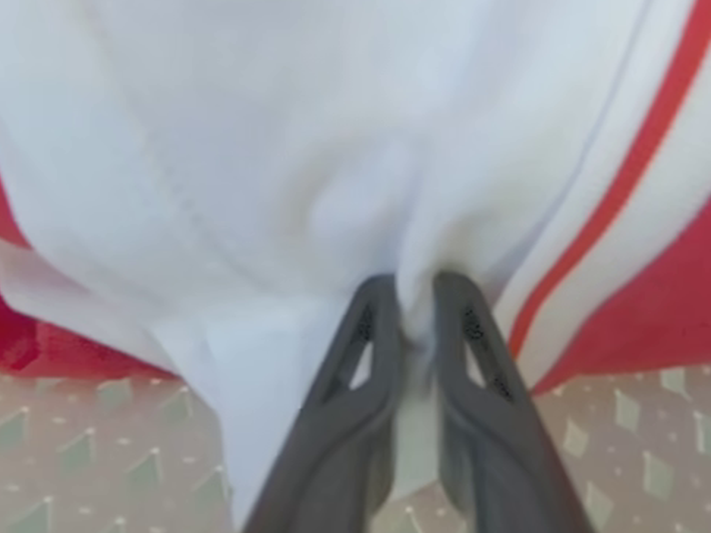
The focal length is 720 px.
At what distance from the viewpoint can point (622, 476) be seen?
123 mm

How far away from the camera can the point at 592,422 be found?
0.132m

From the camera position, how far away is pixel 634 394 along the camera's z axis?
12.9 centimetres

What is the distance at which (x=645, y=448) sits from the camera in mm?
122

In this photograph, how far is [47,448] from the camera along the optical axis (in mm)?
130

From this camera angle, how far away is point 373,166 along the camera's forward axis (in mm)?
105

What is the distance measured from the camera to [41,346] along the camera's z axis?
140 mm

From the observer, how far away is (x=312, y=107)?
0.104 metres
